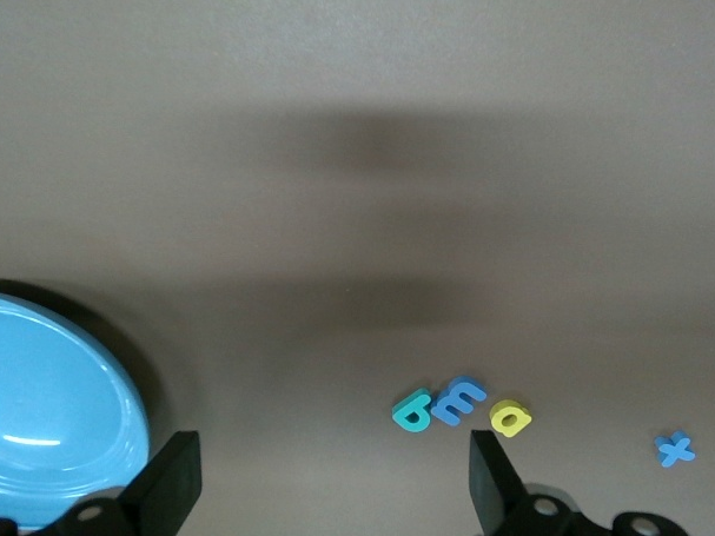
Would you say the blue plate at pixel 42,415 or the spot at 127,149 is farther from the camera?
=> blue plate at pixel 42,415
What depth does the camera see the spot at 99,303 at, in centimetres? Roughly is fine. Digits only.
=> 29
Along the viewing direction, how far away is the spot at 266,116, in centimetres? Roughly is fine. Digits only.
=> 25
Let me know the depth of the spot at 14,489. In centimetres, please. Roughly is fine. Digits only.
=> 34
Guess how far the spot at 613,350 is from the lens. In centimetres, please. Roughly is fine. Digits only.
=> 30
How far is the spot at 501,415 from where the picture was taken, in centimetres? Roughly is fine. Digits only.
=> 32
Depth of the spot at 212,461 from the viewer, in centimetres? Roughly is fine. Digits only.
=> 35
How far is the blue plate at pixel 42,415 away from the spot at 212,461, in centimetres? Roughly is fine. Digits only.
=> 12
